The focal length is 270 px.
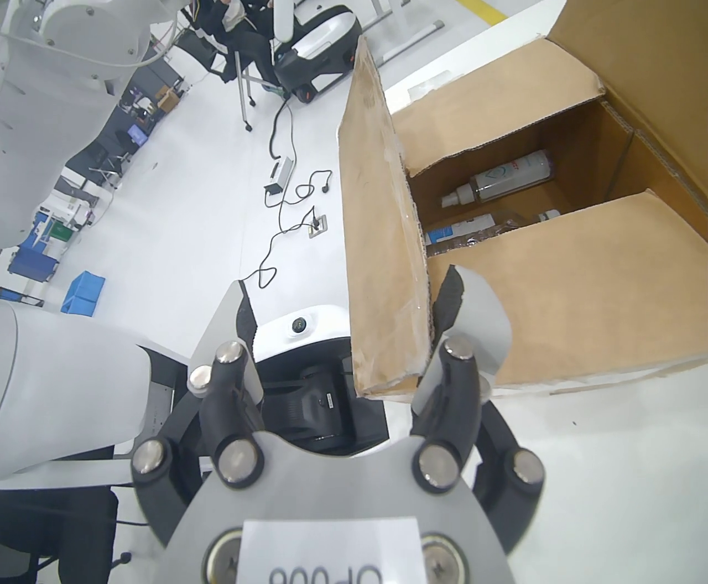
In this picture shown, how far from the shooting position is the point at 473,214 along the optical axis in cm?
36.2

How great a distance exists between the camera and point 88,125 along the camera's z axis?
0.907 feet

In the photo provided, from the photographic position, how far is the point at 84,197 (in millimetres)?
3620

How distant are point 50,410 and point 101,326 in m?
0.141

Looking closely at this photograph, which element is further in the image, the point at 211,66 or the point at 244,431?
the point at 211,66

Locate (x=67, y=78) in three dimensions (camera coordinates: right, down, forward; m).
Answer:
(-0.259, -0.196, 0.224)

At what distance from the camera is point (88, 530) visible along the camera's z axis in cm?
80.3

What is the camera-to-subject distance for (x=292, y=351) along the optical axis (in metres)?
0.758

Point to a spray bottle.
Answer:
(506,178)

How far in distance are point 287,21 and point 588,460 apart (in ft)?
7.782

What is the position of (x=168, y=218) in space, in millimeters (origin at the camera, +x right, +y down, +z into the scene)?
(-1605, -609, 2447)

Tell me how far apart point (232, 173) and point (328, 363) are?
1.987m

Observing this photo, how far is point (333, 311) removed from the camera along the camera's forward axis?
0.714 m

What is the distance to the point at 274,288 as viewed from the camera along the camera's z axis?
4.755ft

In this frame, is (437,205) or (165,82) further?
(165,82)

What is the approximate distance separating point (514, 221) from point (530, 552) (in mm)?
331

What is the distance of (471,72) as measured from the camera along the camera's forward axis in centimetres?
25.9

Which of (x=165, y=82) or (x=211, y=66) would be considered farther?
(x=165, y=82)
